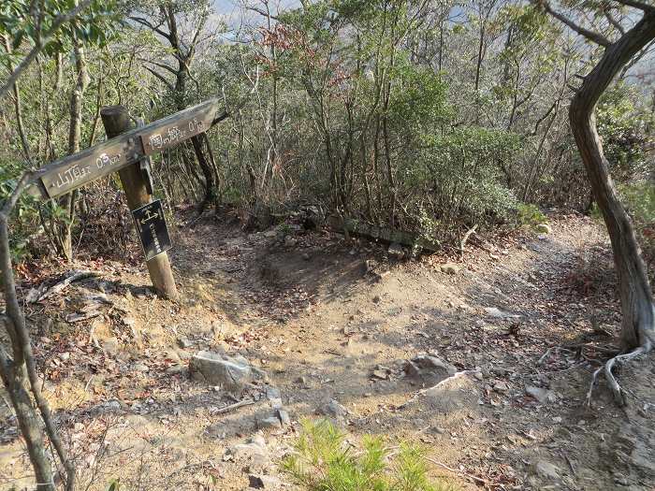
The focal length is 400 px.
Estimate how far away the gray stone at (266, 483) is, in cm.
282.2
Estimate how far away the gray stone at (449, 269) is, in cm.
660.2
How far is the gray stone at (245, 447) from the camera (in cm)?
314.6
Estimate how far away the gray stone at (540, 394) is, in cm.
402.3
